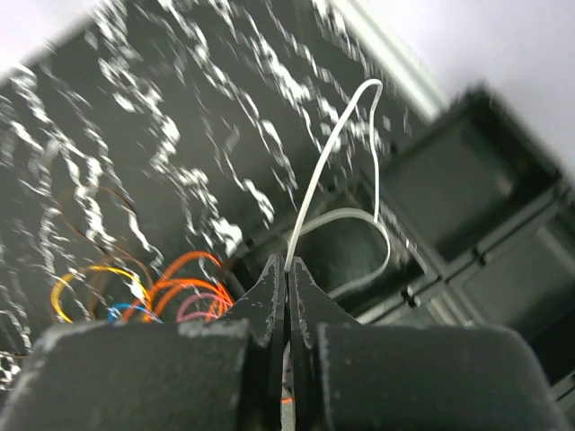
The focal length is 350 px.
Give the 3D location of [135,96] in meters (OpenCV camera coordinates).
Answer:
(-0.198, -0.156, 0.443)

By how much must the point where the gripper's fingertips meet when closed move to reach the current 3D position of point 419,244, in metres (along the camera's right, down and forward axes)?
(0.111, 0.002, 0.150)

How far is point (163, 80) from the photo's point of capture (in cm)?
44.2

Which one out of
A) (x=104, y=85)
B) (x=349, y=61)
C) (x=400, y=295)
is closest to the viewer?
(x=400, y=295)

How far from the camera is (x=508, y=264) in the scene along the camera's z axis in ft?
1.200

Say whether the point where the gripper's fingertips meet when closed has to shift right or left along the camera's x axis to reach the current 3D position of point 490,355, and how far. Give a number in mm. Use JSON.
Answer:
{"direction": "right", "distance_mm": 20}

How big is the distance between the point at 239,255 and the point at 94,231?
0.710 ft

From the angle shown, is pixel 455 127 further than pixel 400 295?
Yes

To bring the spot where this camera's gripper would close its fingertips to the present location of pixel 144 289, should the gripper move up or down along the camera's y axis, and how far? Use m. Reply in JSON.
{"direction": "down", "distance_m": 0.062}

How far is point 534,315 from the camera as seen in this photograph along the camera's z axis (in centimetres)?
35.4

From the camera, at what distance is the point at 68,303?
0.415m

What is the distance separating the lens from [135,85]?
1.462 feet

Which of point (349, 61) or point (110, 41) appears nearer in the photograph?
point (349, 61)

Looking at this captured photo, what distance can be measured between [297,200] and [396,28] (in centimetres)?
25.6

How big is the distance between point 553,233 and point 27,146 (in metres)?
0.630

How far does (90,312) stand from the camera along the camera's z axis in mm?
410

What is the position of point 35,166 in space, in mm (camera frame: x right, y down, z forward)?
(-327, -68, 445)

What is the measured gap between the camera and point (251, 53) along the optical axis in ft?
1.424

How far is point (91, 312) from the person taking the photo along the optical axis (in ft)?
1.345

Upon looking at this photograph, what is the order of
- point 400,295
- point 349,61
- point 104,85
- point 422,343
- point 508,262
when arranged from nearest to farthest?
point 422,343 → point 400,295 → point 508,262 → point 349,61 → point 104,85

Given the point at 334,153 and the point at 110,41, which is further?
the point at 110,41

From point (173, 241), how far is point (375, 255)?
23.0 cm

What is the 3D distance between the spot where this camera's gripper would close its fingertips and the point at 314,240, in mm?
243

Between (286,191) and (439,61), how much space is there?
0.787 feet

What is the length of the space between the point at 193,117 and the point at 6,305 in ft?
1.059

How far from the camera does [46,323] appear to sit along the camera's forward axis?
16.31 inches

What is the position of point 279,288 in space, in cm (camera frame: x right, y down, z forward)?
(-0.3, 2.1, 10.6)
